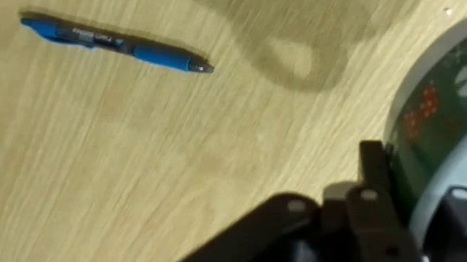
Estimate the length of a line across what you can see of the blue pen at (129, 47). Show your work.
Actual span ~ 14.1 cm
Edge pixels: (19, 20), (213, 68)
Apparent span = sqrt((213 - 19)**2 + (68 - 20)**2) = 200 px
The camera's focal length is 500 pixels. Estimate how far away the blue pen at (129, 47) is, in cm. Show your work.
Depth = focal length * actual span / apparent span = 500 * 14.1 / 200 = 35.2 cm
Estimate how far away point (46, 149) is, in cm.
40.5
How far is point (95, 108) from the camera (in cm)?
37.2
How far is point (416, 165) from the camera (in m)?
0.13
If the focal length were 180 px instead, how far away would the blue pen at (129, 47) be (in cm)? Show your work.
Depth = focal length * actual span / apparent span = 180 * 14.1 / 200 = 12.7 cm
